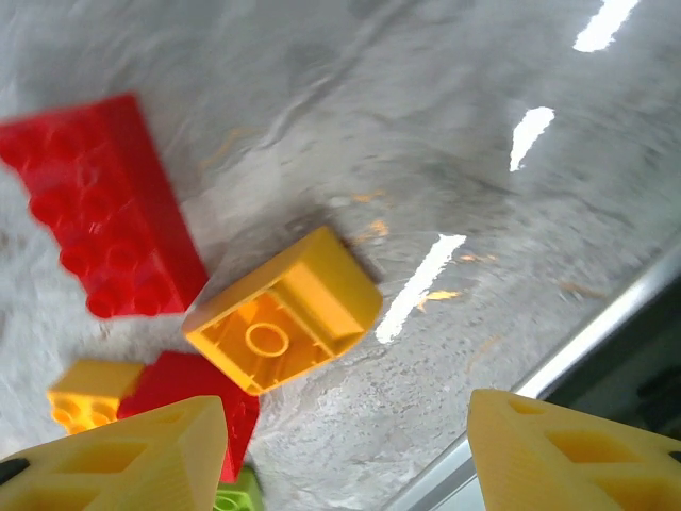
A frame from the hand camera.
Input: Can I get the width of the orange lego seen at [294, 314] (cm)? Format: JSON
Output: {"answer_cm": 3.5}
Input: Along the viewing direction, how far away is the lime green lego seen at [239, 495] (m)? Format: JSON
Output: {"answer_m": 0.192}
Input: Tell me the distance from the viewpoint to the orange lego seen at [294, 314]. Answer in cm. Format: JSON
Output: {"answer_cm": 11.7}
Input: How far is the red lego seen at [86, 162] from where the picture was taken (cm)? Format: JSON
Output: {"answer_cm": 10.6}
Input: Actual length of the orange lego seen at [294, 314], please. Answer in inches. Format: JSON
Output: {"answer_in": 2.3}
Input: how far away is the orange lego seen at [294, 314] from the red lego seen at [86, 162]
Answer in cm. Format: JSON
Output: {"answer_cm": 6.7}
